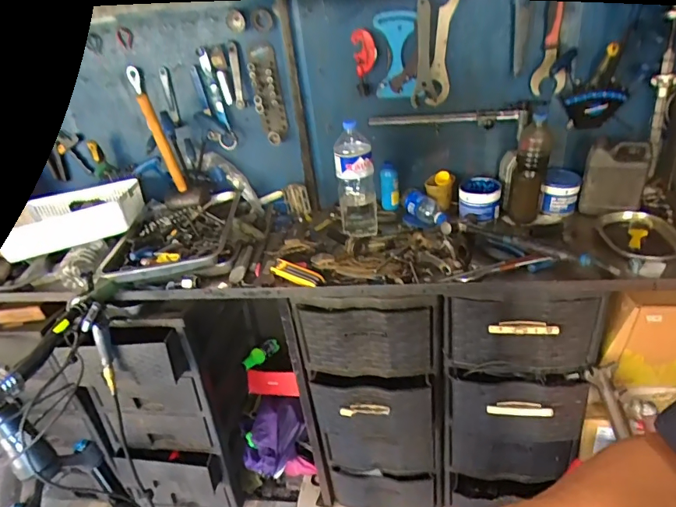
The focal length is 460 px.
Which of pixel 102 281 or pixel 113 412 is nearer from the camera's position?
pixel 102 281

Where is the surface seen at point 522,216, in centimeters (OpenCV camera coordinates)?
(46.2, -9.2, 114.7)

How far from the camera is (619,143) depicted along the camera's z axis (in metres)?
1.056

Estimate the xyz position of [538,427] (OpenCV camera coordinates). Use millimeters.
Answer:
(460, 399, 1051)

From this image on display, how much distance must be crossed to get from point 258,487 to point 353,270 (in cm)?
90.3

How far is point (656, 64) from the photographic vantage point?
1.005 metres

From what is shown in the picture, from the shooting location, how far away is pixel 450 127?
1190 mm

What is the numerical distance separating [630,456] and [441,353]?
0.709m

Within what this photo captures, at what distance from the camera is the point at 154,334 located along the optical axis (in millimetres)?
1142

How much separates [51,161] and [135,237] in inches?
16.32

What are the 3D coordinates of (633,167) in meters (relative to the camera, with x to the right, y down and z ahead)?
(0.679, -0.198, 1.054)

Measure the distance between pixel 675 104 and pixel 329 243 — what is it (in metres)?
0.867

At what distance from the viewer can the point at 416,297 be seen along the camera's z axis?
0.973m

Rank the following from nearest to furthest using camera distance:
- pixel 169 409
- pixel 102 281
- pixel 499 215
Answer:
pixel 102 281 → pixel 499 215 → pixel 169 409

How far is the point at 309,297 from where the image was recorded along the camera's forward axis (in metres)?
1.017

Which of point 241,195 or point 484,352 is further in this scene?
point 241,195

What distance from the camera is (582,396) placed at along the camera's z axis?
101.5cm

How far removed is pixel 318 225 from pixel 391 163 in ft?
0.838

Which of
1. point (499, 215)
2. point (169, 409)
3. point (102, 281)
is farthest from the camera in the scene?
point (169, 409)

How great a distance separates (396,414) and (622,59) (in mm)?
937

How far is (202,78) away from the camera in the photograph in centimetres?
118.3

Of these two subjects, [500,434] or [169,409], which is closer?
[500,434]

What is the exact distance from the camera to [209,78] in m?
1.178
